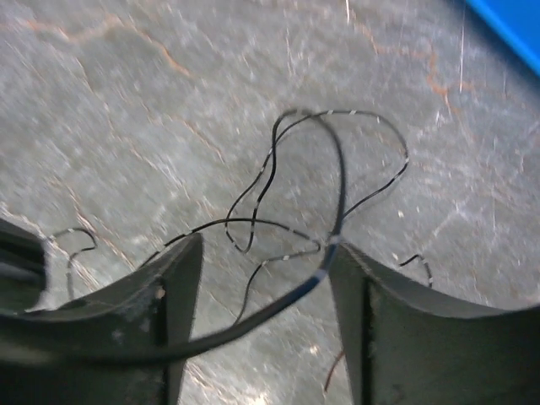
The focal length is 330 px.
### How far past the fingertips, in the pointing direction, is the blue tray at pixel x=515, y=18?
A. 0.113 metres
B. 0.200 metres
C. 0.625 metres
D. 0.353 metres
A.

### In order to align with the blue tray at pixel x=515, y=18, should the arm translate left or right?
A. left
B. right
B.

